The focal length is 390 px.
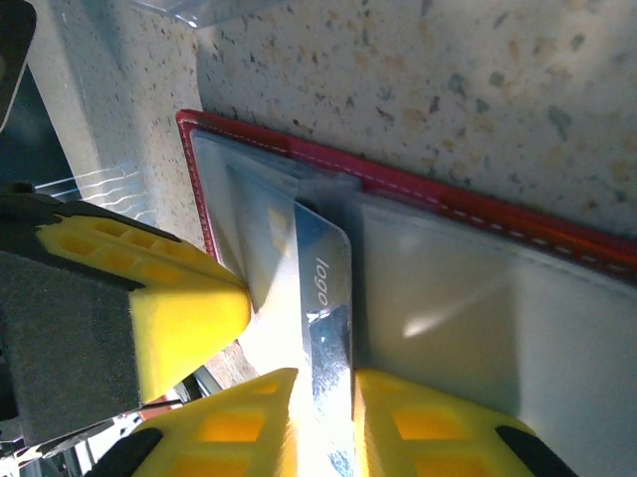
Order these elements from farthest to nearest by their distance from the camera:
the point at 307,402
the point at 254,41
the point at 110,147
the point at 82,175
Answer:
the point at 82,175, the point at 110,147, the point at 307,402, the point at 254,41

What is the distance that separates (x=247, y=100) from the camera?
104 mm

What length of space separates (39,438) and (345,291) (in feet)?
0.313

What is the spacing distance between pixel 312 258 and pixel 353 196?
0.062 ft

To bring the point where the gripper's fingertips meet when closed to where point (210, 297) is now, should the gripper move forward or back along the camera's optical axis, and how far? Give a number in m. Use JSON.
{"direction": "forward", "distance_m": 0.022}

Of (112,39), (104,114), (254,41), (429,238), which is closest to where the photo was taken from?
(429,238)

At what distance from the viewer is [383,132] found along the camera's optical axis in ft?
0.232

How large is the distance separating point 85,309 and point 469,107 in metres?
0.097

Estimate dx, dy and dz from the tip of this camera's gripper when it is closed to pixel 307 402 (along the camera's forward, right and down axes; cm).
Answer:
(2.2, -0.5, 1.3)

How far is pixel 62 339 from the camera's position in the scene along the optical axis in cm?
9.8

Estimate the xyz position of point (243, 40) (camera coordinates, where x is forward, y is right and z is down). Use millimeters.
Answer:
(94, -19, -49)

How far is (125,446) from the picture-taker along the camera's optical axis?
0.059 m

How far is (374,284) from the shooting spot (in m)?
0.078

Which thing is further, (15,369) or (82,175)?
(82,175)

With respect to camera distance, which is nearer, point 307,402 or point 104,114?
point 307,402

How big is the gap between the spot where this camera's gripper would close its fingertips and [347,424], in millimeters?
14

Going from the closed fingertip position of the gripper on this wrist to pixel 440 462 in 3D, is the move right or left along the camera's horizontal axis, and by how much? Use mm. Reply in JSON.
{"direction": "right", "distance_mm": 17}

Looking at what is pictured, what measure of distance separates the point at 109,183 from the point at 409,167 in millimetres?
320

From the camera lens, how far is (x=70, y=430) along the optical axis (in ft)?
0.347

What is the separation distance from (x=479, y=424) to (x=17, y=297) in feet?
0.345

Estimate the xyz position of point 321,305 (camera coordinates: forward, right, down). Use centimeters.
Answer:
(9.0, 0.0, 1.5)

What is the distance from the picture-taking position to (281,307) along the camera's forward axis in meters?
0.113

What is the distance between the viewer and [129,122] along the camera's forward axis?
0.203m

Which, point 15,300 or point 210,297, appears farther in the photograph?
point 210,297

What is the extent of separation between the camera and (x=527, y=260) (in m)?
0.054

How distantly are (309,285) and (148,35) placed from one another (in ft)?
0.375

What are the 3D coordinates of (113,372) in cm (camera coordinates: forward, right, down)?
(10.3, -5.5, 3.5)
